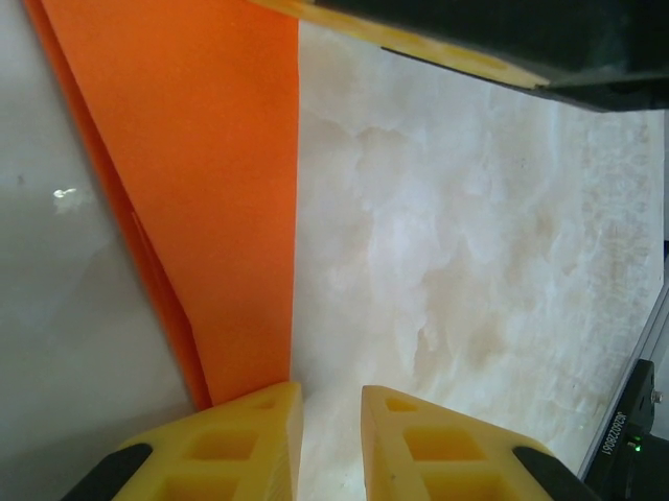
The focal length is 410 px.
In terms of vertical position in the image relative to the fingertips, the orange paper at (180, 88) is further up.
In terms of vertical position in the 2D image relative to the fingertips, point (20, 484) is further down.
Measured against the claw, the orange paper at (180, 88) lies left.
